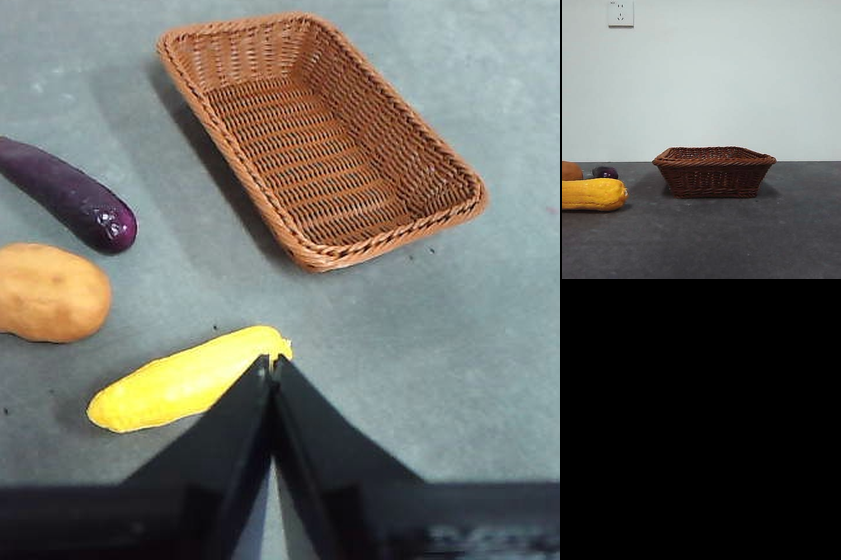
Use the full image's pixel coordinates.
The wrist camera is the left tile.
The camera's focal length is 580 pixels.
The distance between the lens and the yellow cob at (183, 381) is 35.9 centimeters.
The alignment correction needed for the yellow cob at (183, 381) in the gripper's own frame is 5.5 centimeters to the left and 12.7 centimeters down.
